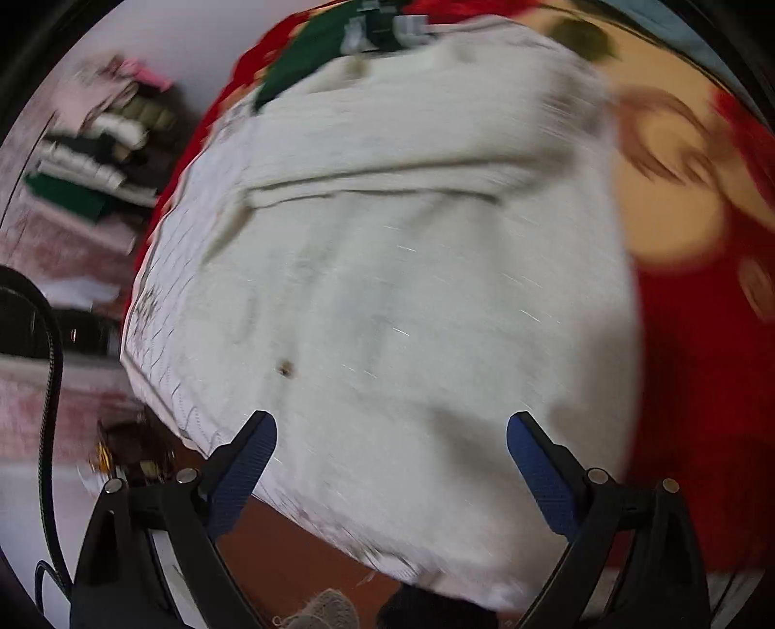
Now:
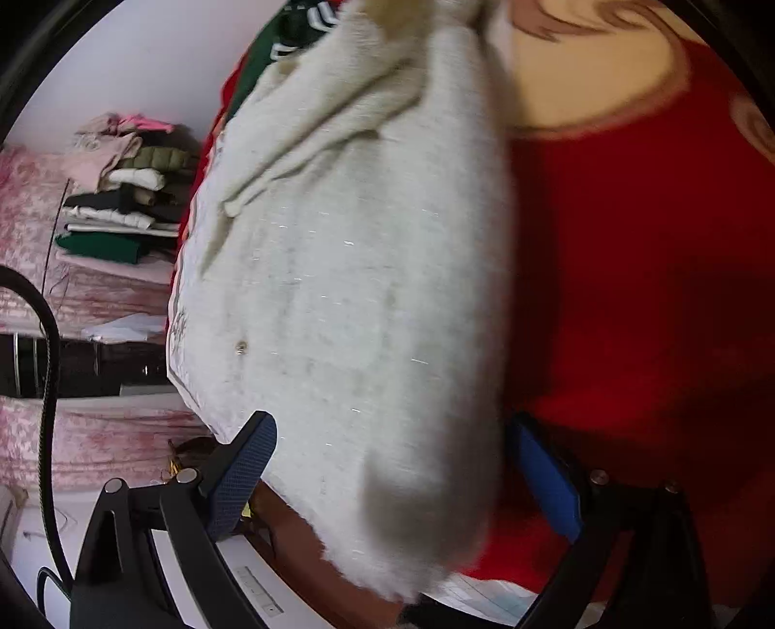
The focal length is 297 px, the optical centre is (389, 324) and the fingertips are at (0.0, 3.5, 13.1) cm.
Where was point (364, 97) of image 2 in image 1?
[504, 166]
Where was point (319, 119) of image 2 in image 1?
[445, 161]
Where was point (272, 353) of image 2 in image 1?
[348, 385]
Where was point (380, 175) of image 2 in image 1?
[503, 246]
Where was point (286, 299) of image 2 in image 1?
[376, 333]
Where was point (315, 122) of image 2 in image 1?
[439, 161]
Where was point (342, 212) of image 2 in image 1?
[462, 266]
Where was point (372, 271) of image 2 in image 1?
[507, 339]
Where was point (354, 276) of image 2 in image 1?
[483, 336]
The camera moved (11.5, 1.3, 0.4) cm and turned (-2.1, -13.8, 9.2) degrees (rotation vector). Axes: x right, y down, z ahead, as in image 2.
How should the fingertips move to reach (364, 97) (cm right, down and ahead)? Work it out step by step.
Match in image 1: (504, 166)
Lens distortion: too large to triangulate
Depth by eye ≈ 16.6 cm
Right of the camera ≈ -1.8 cm
Down from the camera ≈ -16.3 cm
From the fingertips = (right, down, depth) − fingertips = (-1.8, -16.3, 16.6) − (0.0, 3.5, 13.1) = (-1.8, -19.8, 3.5) cm
Between the fingers? no
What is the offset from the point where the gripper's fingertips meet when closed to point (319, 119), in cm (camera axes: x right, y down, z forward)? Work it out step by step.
Match in image 1: (445, 161)
Lens distortion: too large to triangulate
Depth by eye ≈ 19.8 cm
Right of the camera ≈ -5.8 cm
Down from the camera ≈ -17.1 cm
From the fingertips = (right, down, depth) − fingertips = (-5.8, -17.1, 19.8) − (0.0, 3.5, 13.1) = (-5.8, -20.6, 6.7) cm
Between the fingers? no
